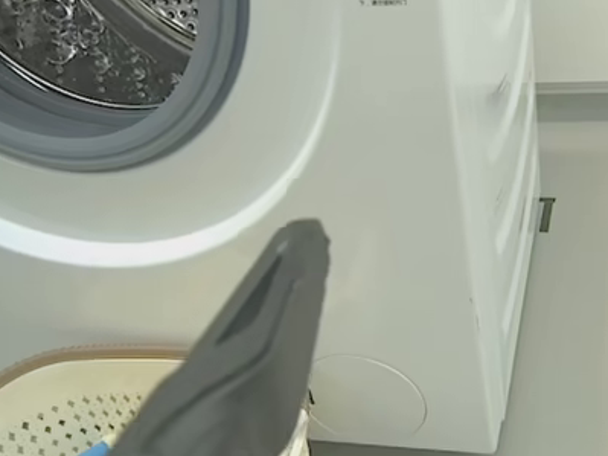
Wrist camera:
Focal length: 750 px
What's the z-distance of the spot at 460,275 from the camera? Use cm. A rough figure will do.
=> Around 52 cm.
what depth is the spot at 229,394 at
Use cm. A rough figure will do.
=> Around 8 cm.
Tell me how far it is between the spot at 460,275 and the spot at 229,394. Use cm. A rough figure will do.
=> Around 45 cm.
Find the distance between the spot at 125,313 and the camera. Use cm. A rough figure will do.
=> Around 66 cm.
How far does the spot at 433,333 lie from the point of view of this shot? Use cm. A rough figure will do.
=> Around 56 cm.
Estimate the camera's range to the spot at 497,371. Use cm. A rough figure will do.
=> Around 62 cm.
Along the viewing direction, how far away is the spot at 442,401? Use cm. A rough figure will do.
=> Around 60 cm.
